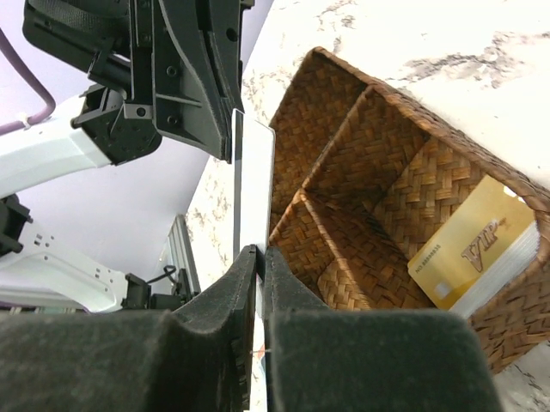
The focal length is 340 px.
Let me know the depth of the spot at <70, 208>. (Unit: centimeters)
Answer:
Depth: 77.3 cm.
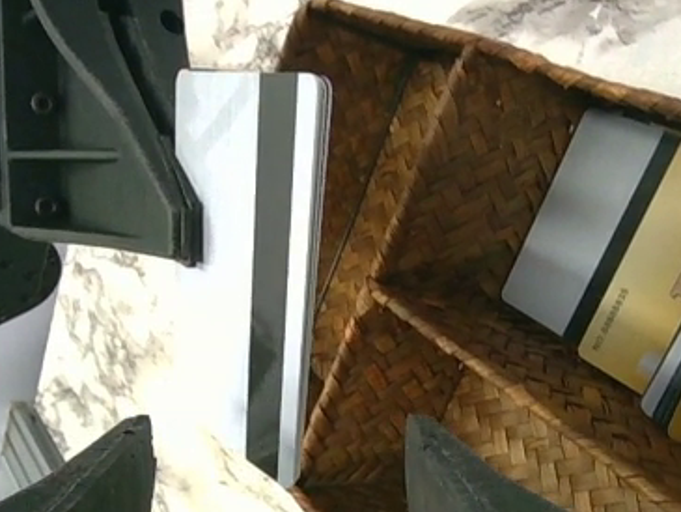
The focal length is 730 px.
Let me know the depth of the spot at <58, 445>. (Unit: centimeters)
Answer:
Depth: 71.6 cm.
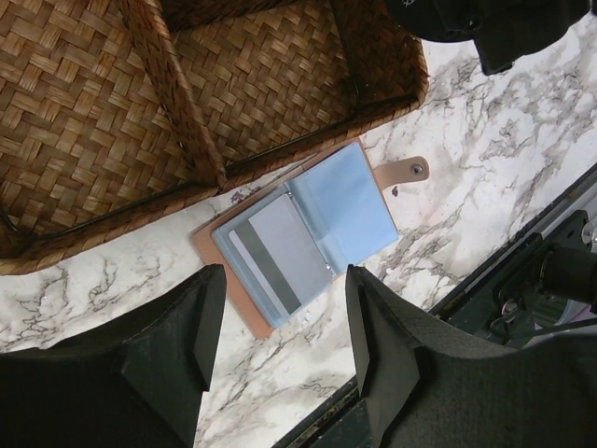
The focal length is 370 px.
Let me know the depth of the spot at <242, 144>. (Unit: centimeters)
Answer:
Depth: 26.7 cm.
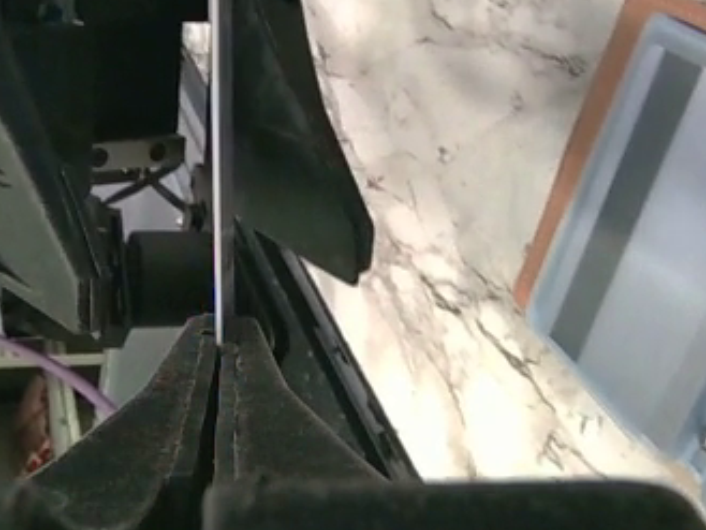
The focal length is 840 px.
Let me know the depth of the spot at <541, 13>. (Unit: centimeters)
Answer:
Depth: 27.1 cm.
